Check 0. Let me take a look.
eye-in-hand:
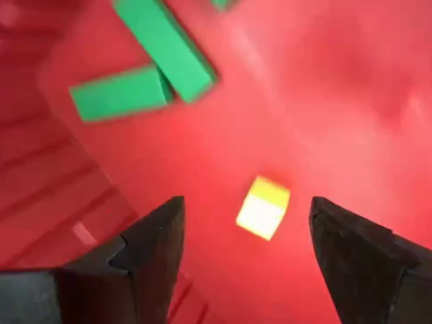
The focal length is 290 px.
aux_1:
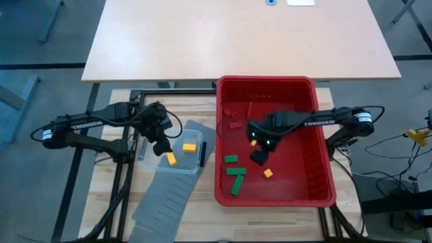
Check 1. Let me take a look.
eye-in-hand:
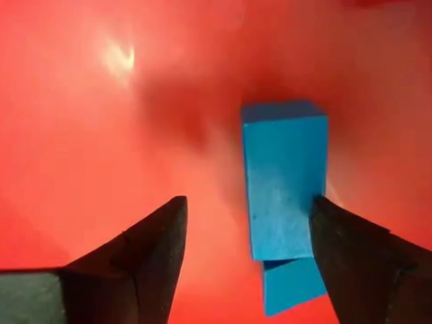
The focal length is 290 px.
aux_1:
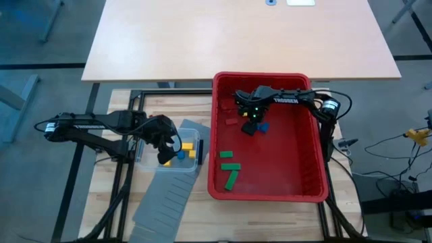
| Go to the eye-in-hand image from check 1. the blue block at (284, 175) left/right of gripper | right |
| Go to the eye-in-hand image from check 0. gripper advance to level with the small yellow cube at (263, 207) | 3.9 in |
